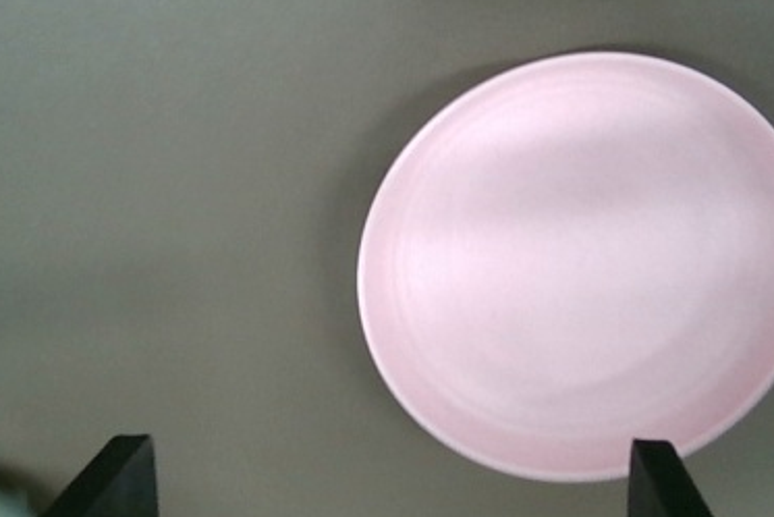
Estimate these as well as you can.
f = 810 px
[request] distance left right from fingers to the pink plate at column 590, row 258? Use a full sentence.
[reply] The lateral shift required before the jaws line up with the pink plate is 78 mm right.
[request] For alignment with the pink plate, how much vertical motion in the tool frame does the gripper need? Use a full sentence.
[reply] Aligning the fingers with the pink plate, as seen in the wrist camera, takes a vertical move of 10 mm up.
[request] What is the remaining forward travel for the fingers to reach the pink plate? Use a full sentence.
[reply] Depth-wise, along the approach, the pink plate lies in front of the fingers by 206 mm.
